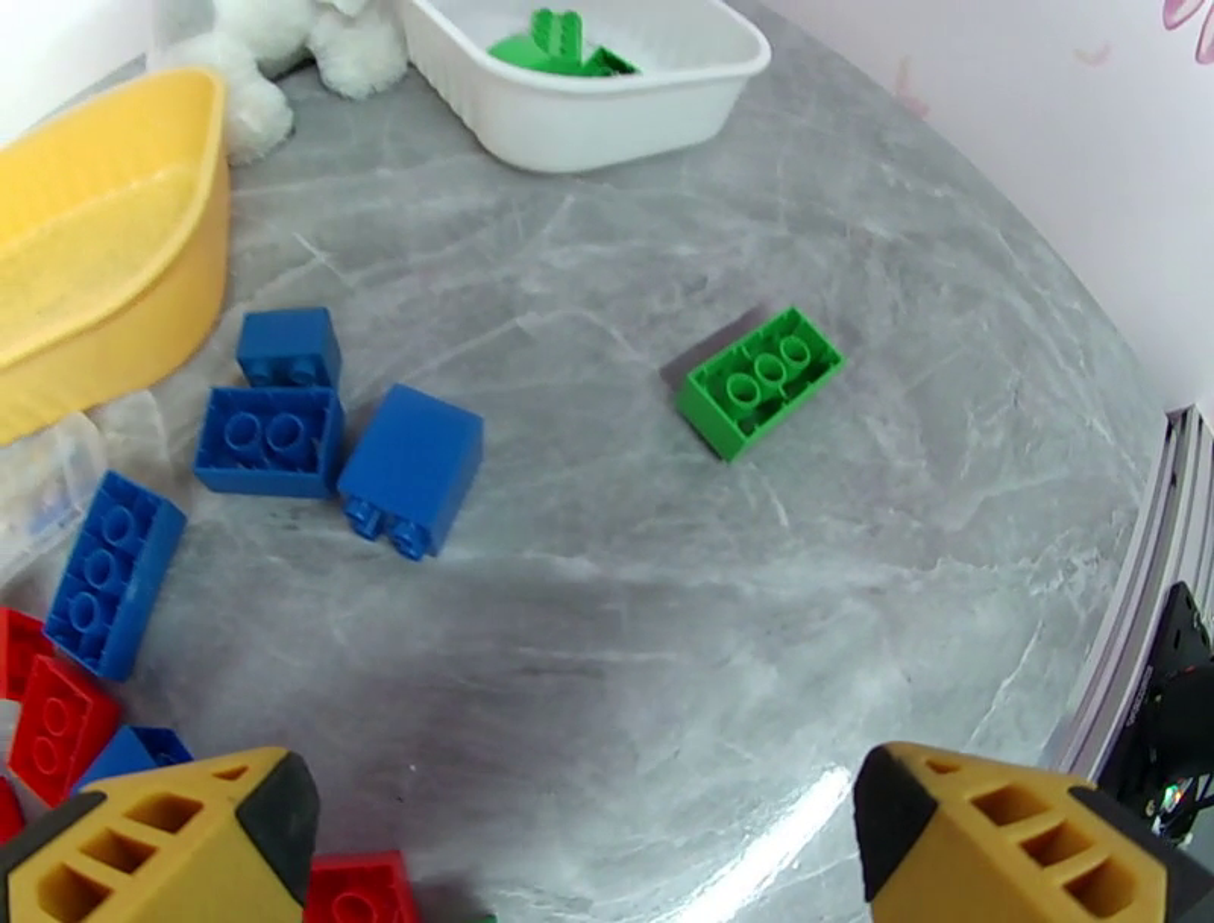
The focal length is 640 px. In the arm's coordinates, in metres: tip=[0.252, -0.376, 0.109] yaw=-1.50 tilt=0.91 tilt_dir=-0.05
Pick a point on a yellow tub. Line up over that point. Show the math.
Yellow tub: pixel (116, 190)
Going straight down, the gripper lands at: (543, 766)
Error right in the picture ~ -0.242 m
Error up in the picture ~ 0.241 m
Picture right, in the arm's axes = (cos(yaw), sin(yaw)) = (cos(-1.50), sin(-1.50)) = (0.071, -0.997)
Picture up, in the arm's axes = (-sin(yaw), cos(yaw)) = (0.997, 0.071)
Move = error right * picture right + error up * picture up = -0.242 * (0.071, -0.997) + 0.241 * (0.997, 0.071) = (0.223, 0.258) m
New position = tip + move = (0.252, -0.376) + (0.223, 0.258) = (0.475, -0.118) m
Distance to move = sqrt(0.223**2 + 0.258**2) = 0.341 m
Lined up before moving (within 0.02 m)? 0.341 >= 0.02, so no
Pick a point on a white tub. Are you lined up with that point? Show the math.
White tub: pixel (545, 123)
Going straight down, the gripper lands at: (543, 766)
Error right in the picture ~ -0.012 m
Error up in the picture ~ 0.240 m
Picture right, in the arm's axes = (cos(yaw), sin(yaw)) = (cos(-1.50), sin(-1.50)) = (0.071, -0.997)
Picture up, in the arm's axes = (-sin(yaw), cos(yaw)) = (0.997, 0.071)
Move = error right * picture right + error up * picture up = -0.012 * (0.071, -0.997) + 0.240 * (0.997, 0.071) = (0.238, 0.029) m
New position = tip + move = (0.252, -0.376) + (0.238, 0.029) = (0.490, -0.347) m
Distance to move = sqrt(0.238**2 + 0.029**2) = 0.240 m
Lined up (within 0.02 m)? 0.240 >= 0.02, so no
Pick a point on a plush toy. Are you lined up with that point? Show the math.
Plush toy: pixel (251, 40)
Going straight down, the gripper lands at: (543, 766)
Error right in the picture ~ -0.162 m
Error up in the picture ~ 0.286 m
Picture right, in the arm's axes = (cos(yaw), sin(yaw)) = (cos(-1.50), sin(-1.50)) = (0.071, -0.997)
Picture up, in the arm's axes = (-sin(yaw), cos(yaw)) = (0.997, 0.071)
Move = error right * picture right + error up * picture up = -0.162 * (0.071, -0.997) + 0.286 * (0.997, 0.071) = (0.274, 0.182) m
New position = tip + move = (0.252, -0.376) + (0.274, 0.182) = (0.526, -0.194) m
Distance to move = sqrt(0.274**2 + 0.182**2) = 0.329 m
Lined up (within 0.02 m)? 0.329 >= 0.02, so no
